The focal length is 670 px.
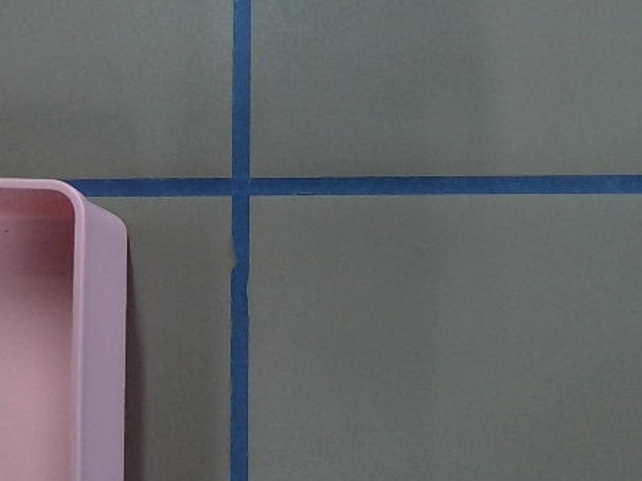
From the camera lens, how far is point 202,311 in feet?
1.233

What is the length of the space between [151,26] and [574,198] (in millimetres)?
257

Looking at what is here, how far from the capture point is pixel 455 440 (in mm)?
381

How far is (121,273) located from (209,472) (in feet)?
0.397

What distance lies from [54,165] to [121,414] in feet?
0.473

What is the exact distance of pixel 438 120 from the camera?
381 millimetres

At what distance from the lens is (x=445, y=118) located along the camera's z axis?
38.1 centimetres

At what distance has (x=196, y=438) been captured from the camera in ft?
1.232

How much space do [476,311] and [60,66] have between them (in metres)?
0.273

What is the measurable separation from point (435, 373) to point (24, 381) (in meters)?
0.228

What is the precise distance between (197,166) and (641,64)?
0.834 ft

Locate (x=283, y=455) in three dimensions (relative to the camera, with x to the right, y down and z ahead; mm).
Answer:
(-21, 118, 377)

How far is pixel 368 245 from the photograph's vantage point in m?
0.380

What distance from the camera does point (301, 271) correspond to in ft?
1.241

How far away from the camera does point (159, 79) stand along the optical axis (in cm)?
37.5

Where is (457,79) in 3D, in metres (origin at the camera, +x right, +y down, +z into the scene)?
(0.076, -0.091, 0.382)

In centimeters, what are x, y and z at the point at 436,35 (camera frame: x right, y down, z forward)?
(6.5, -11.6, 38.1)

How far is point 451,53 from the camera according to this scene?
381 mm
